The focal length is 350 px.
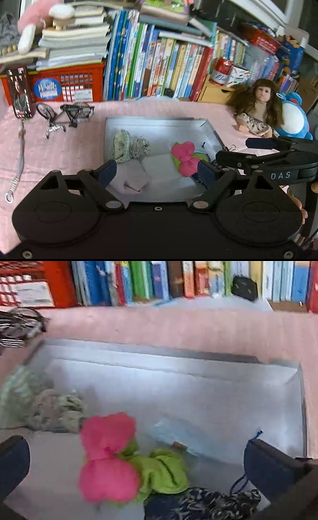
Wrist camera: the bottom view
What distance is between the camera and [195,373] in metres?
0.38

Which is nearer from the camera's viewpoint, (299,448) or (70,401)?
(299,448)

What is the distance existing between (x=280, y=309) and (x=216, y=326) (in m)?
0.11

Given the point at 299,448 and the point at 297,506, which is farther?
the point at 299,448

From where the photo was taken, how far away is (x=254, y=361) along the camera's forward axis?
0.35m

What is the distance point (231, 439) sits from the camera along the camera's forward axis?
0.32 metres

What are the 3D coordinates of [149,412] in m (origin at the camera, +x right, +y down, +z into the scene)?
(-0.009, 0.022, 0.351)

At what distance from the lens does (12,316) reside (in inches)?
18.33

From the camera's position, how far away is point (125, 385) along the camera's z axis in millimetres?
380

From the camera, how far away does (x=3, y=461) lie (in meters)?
0.10

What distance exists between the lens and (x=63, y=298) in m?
0.49

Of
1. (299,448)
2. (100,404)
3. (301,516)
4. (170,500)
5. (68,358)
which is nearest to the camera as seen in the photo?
(301,516)

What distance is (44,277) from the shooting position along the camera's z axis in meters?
0.47

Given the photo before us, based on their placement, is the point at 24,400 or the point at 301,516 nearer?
the point at 301,516

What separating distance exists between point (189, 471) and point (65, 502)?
0.345 feet

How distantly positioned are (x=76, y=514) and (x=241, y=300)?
37.8 centimetres

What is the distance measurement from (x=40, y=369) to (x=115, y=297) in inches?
6.79

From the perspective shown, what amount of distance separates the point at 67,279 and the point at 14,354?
0.14 meters

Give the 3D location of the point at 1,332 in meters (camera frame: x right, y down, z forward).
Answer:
(-0.222, -0.078, 0.456)

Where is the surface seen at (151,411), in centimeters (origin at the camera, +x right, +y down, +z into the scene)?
(-0.8, 2.1, 35.0)

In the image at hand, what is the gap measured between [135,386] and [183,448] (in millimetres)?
96

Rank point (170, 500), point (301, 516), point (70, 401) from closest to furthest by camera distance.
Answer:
point (301, 516) → point (170, 500) → point (70, 401)

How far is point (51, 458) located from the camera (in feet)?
0.87
